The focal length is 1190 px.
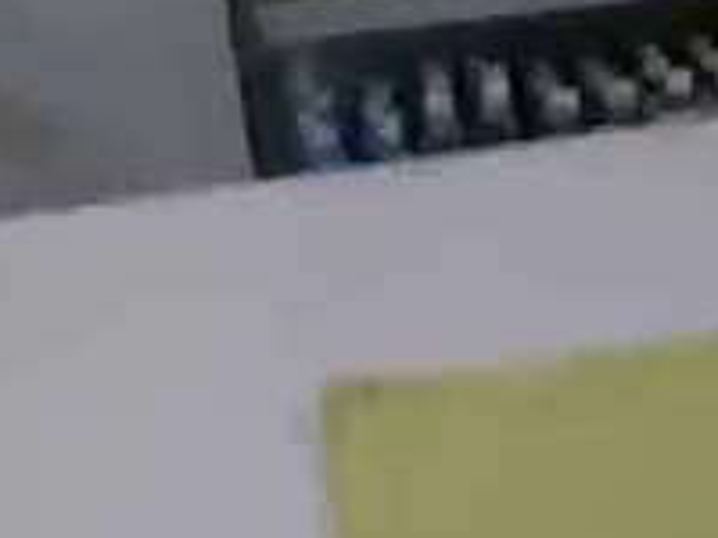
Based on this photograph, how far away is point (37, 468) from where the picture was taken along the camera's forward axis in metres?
0.45

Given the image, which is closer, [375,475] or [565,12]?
[375,475]

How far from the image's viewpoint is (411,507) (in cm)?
39.3

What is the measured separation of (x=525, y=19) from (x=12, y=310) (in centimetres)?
116.0

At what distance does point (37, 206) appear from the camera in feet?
6.83

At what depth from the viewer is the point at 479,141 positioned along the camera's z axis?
4.725 feet

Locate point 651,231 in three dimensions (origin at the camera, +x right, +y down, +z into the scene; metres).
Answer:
(0.141, -0.018, 0.563)

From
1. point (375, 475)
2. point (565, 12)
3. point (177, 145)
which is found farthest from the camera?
point (177, 145)

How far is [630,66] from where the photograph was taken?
60.79 inches

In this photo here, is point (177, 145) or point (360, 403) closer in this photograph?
point (360, 403)

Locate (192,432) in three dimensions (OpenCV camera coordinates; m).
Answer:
(-0.062, 0.062, 0.454)

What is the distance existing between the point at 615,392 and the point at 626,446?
0.04 metres

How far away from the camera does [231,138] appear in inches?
79.72

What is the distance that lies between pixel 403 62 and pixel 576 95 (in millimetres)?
264

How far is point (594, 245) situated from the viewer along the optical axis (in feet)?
1.82

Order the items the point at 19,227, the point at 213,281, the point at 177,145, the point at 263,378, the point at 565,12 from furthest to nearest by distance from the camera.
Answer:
1. the point at 177,145
2. the point at 565,12
3. the point at 19,227
4. the point at 213,281
5. the point at 263,378

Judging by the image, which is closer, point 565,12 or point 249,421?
point 249,421

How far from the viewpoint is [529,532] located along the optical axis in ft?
1.22

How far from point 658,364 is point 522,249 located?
0.412 feet

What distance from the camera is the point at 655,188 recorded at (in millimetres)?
607

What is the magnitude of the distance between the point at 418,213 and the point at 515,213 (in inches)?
1.99

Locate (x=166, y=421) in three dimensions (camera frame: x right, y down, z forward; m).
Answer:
(-0.073, 0.060, 0.464)

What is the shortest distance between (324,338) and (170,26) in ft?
5.00
